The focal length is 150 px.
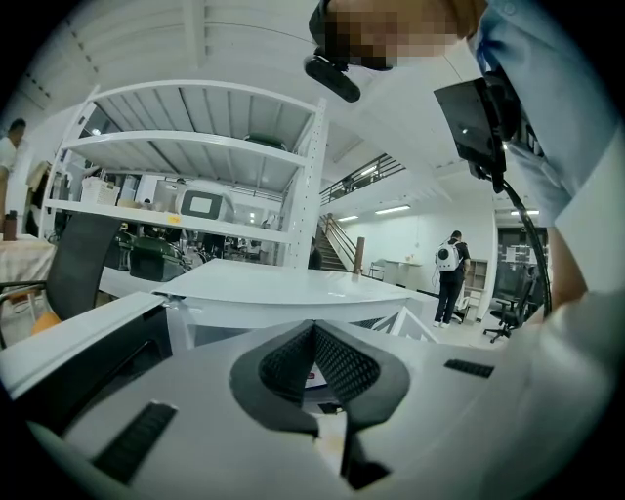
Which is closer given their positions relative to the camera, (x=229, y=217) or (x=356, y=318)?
(x=356, y=318)

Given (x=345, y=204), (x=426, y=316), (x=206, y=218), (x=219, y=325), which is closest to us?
(x=219, y=325)

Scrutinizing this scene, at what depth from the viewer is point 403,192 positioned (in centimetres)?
319.7

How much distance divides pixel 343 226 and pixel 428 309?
5.746 metres

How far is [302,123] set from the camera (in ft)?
2.788

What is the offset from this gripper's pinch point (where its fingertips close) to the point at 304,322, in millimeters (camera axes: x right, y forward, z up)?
(-14, -11, 1)

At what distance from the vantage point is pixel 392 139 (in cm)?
169.8

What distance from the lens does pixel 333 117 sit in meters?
1.382

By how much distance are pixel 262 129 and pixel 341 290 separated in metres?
1.307

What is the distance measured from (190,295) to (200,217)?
0.779 metres

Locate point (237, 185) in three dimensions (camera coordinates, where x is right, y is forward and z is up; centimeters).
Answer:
(-62.5, 110.3, 54.5)

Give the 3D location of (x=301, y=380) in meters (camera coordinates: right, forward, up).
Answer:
(-0.008, 0.084, -0.092)

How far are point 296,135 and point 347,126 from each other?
0.971 meters

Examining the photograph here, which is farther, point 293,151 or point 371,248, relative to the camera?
point 371,248

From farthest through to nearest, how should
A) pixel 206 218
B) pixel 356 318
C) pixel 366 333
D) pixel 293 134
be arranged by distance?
pixel 293 134 → pixel 206 218 → pixel 356 318 → pixel 366 333

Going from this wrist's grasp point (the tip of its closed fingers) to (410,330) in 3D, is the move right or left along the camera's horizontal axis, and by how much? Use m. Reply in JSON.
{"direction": "right", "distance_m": 0.089}

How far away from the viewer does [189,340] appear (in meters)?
0.113

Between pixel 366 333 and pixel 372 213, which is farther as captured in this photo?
pixel 372 213

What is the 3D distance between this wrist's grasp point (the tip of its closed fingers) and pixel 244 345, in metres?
0.061

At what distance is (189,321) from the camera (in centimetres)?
10.8

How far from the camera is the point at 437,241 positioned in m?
2.904

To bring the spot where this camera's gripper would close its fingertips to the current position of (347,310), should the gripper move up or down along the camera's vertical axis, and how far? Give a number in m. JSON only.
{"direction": "down", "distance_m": 0.023}

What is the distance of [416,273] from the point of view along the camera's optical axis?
3246 mm

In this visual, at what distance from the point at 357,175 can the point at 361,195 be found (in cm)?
101.2

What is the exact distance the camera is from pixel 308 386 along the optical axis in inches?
8.89

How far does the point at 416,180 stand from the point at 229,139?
328.3 centimetres

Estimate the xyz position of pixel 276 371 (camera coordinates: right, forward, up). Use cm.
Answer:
(-1.9, 6.6, -6.6)
